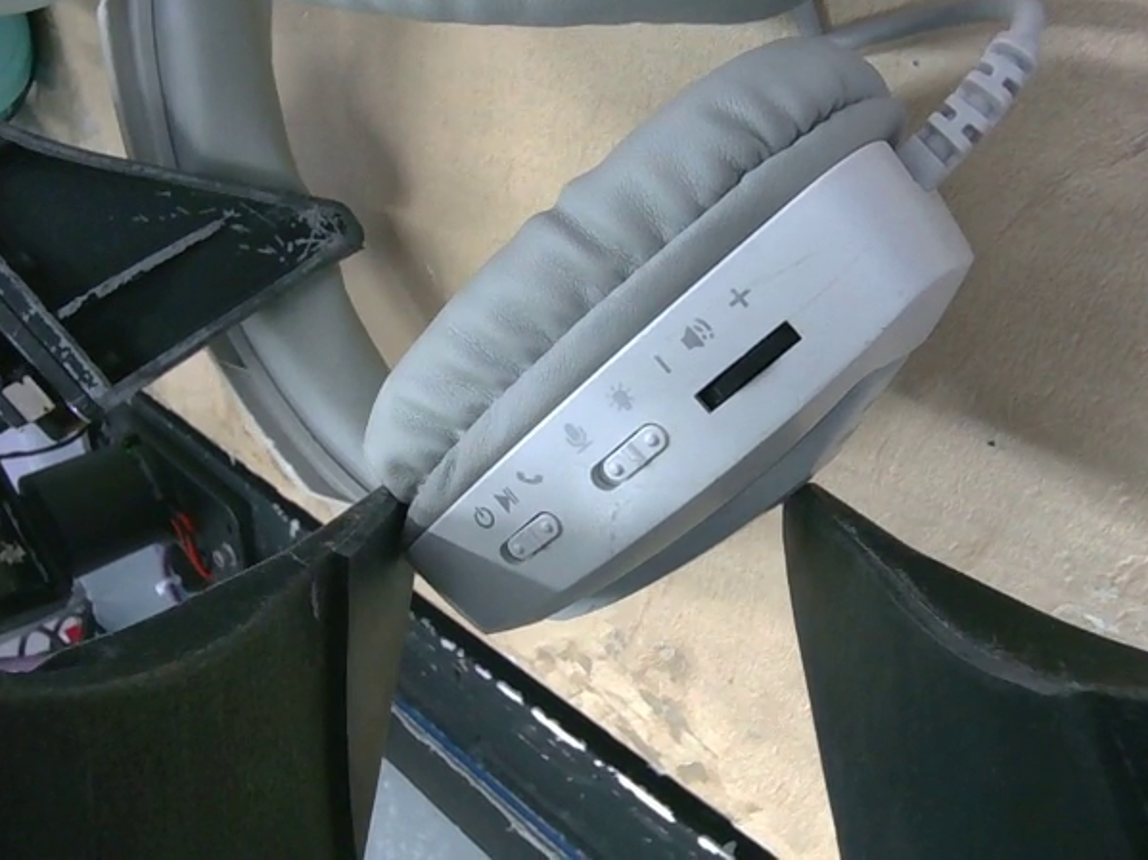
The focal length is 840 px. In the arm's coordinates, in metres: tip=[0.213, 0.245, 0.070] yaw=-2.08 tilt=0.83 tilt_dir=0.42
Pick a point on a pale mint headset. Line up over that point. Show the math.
Pale mint headset: at (413, 428)
Spot straight below the gripper: (602, 498)
Error right in the picture ≈ -0.009 m
Error up in the picture ≈ 0.022 m
Picture right, in the arm's axes = (cos(yaw), sin(yaw)) = (cos(-2.08), sin(-2.08)) = (-0.487, -0.873)
Picture up, in the arm's axes = (-sin(yaw), cos(yaw)) = (0.873, -0.487)
Move = error right · picture right + error up · picture up = -0.009 · (-0.487, -0.873) + 0.022 · (0.873, -0.487) = (0.024, -0.003) m
Goal = tip + move = (0.213, 0.245) + (0.024, -0.003) = (0.237, 0.242) m
Length of the move = √(0.024² + (-0.003)²) = 0.024 m
Lined up to begin with (within 0.02 m)? 0.024 ≥ 0.02, so no
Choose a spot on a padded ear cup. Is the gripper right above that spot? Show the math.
Padded ear cup: at (694, 181)
Spot straight below the gripper: (602, 498)
Error right in the picture ≈ 0.021 m
Error up in the picture ≈ 0.059 m
Picture right, in the arm's axes = (cos(yaw), sin(yaw)) = (cos(-2.08), sin(-2.08)) = (-0.487, -0.873)
Picture up, in the arm's axes = (-sin(yaw), cos(yaw)) = (0.873, -0.487)
Move = error right · picture right + error up · picture up = 0.021 · (-0.487, -0.873) + 0.059 · (0.873, -0.487) = (0.041, -0.047) m
Goal = tip + move = (0.213, 0.245) + (0.041, -0.047) = (0.254, 0.198) m
Length of the move = √(0.041² + (-0.047)²) = 0.062 m
Lined up (within 0.02 m)? 0.062 ≥ 0.02, so no
